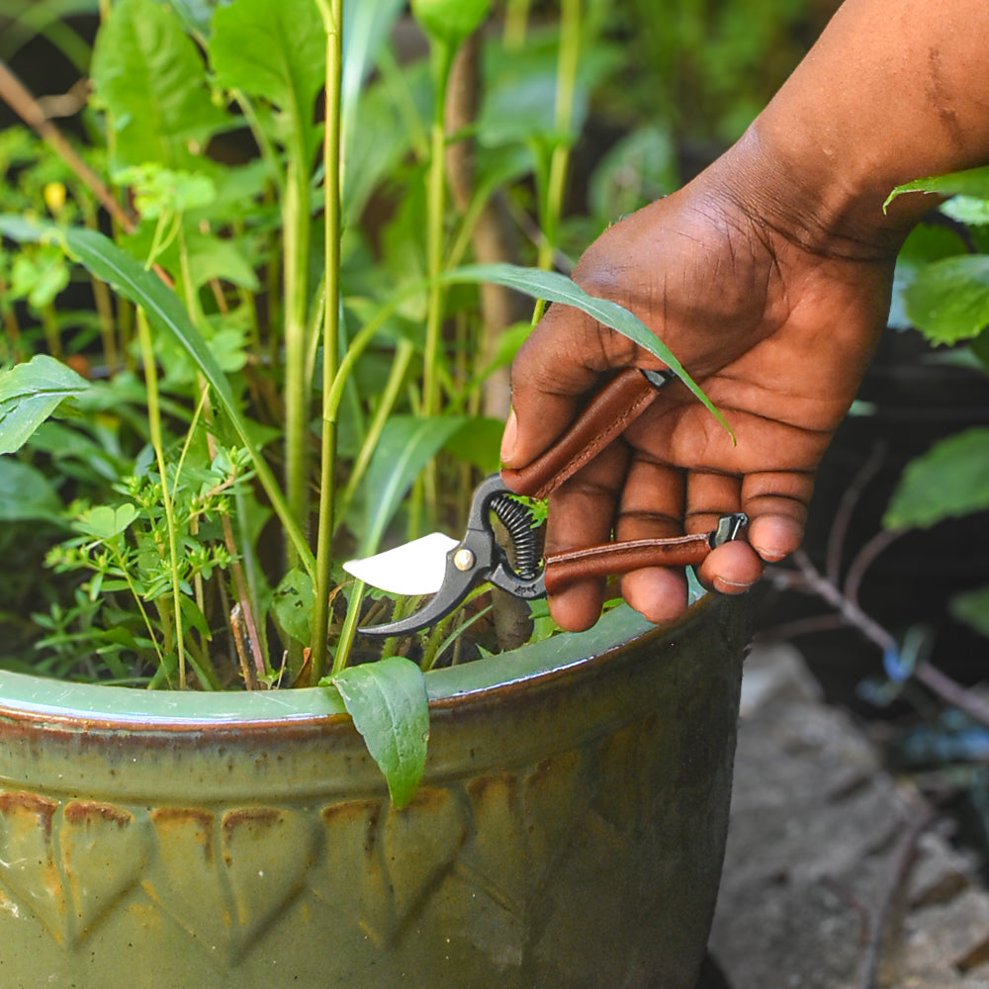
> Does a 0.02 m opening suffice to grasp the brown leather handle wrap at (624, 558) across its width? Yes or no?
yes
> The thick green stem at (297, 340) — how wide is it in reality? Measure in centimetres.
0.8 cm
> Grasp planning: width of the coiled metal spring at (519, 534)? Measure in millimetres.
9 mm
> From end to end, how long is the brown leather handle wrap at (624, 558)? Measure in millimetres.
51 mm
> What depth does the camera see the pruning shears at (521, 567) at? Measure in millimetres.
556 mm
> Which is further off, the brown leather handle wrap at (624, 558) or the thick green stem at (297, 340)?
the thick green stem
